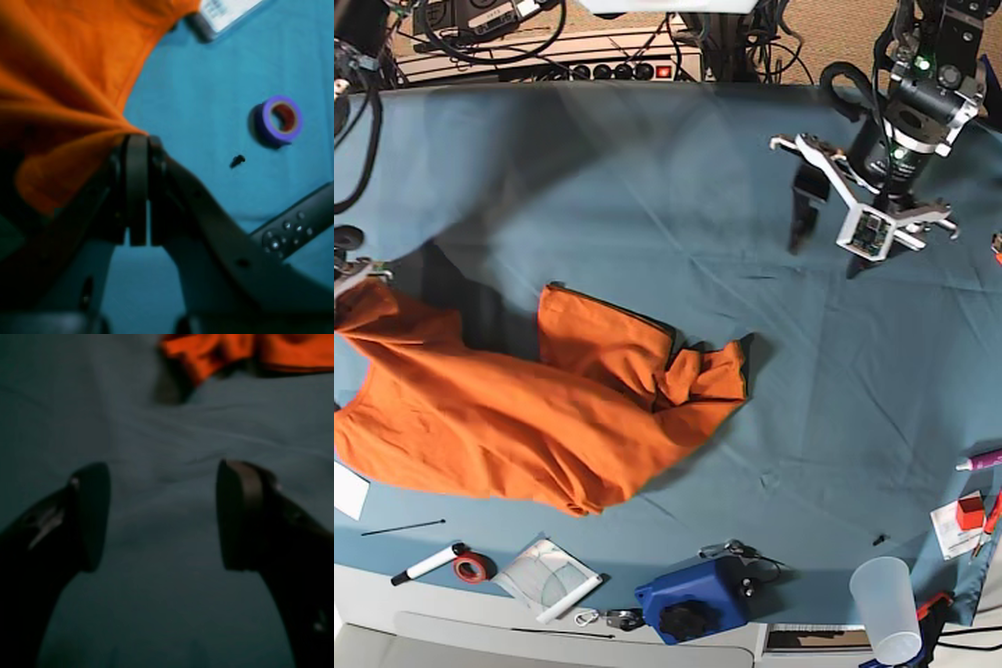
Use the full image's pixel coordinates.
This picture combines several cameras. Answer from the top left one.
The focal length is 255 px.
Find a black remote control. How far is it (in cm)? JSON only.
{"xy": [303, 224], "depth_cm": 27.0}
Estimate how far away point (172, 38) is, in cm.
27.1
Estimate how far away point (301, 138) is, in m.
0.30
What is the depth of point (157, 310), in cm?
23.1
